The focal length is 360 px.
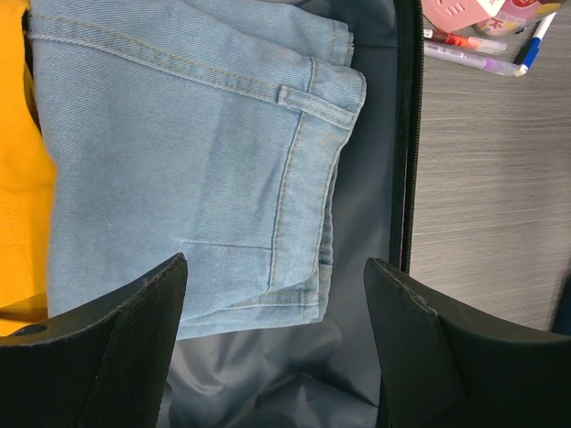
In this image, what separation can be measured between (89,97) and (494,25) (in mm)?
352

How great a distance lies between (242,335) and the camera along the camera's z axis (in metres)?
0.331

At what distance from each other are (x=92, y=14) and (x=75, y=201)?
0.097 metres

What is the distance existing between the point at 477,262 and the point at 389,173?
234 millimetres

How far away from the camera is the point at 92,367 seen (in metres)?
0.071

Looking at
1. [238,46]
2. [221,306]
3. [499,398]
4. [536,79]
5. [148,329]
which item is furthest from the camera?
[536,79]

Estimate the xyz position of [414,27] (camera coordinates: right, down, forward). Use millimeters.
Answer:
(77, -111, 213)

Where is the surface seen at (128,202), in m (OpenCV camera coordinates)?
(-0.096, -0.007, 0.220)

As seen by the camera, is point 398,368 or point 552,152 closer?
point 398,368

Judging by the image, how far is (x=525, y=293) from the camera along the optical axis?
0.438 meters

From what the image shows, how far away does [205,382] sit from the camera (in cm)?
32.3

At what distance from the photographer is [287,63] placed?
0.229m

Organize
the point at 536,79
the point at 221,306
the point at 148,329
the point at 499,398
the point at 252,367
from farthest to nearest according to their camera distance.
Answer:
the point at 536,79
the point at 252,367
the point at 221,306
the point at 148,329
the point at 499,398

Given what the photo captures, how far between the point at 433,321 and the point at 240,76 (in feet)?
0.620

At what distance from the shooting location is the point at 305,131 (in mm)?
243

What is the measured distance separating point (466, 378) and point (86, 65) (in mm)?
212

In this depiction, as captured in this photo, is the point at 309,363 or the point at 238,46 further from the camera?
the point at 309,363

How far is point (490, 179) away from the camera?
0.394 metres

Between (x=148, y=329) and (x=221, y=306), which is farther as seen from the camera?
(x=221, y=306)

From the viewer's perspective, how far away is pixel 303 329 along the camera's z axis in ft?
1.149

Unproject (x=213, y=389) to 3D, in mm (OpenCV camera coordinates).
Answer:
(-66, 160, 326)

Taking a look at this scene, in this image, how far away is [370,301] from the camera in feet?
0.450

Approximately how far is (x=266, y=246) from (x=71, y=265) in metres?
0.123
